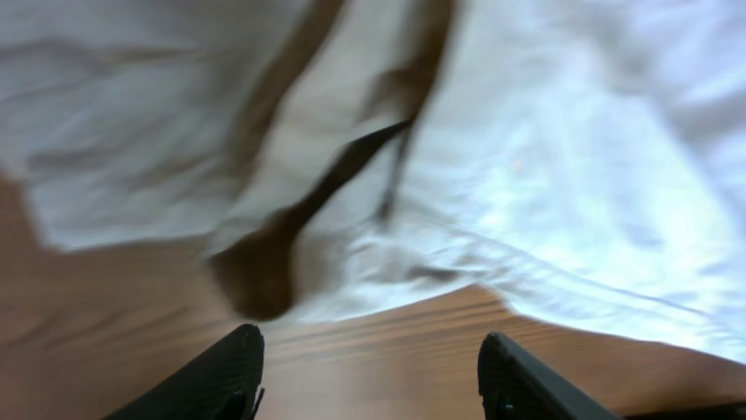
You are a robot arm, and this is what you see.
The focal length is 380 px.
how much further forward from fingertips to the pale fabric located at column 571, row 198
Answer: around 127 millimeters
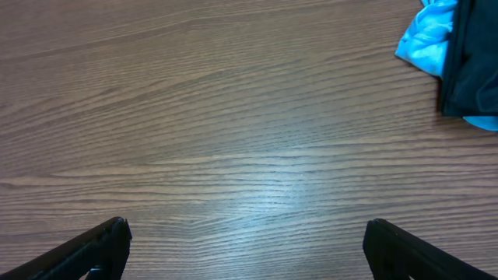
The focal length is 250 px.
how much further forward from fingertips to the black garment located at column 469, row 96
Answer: around 155 millimeters
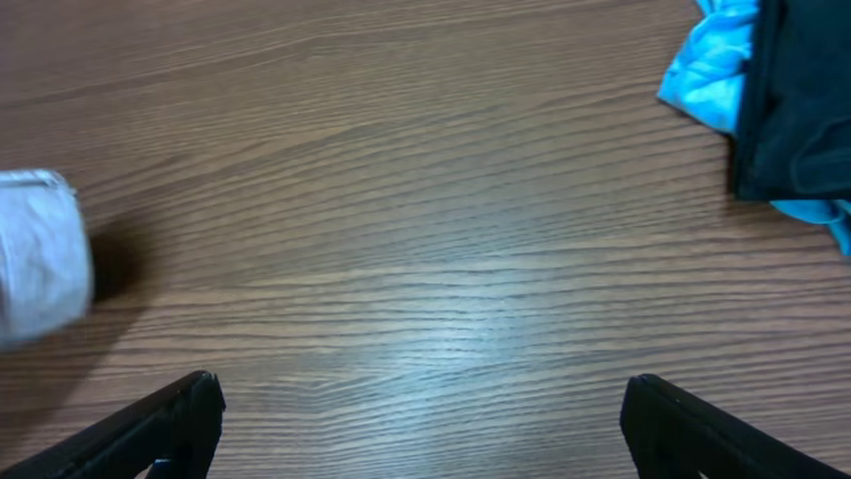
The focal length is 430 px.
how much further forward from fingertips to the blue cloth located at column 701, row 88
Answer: around 240 millimeters
